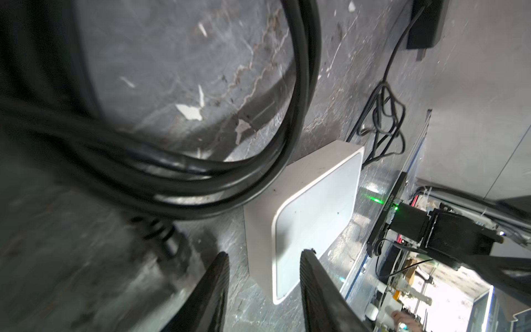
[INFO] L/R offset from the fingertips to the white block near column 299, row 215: right: 20 millimetres
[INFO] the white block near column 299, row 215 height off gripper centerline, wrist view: up: 17 millimetres
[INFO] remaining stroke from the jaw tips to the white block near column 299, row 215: 15 millimetres
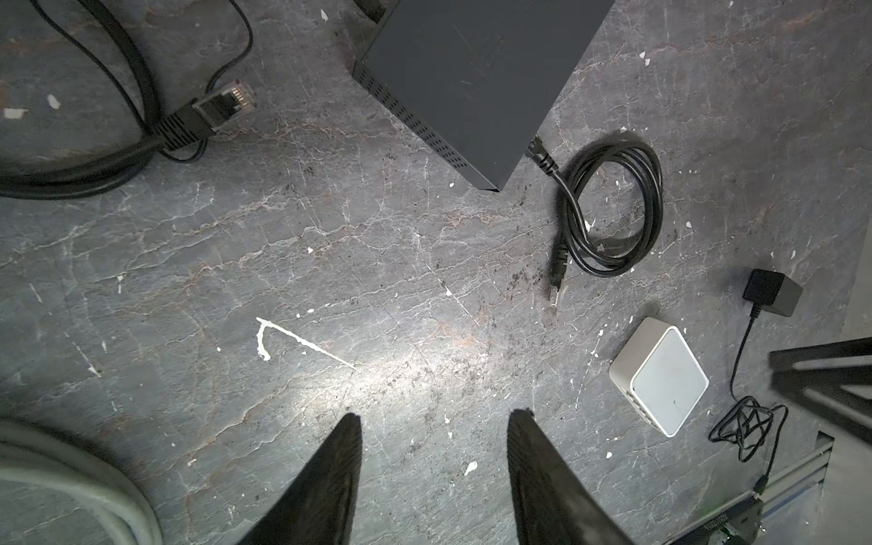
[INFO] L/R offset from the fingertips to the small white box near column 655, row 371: right: 201 millimetres
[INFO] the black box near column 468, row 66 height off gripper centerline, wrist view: up: 100 millimetres
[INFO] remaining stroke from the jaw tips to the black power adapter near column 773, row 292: 207 millimetres
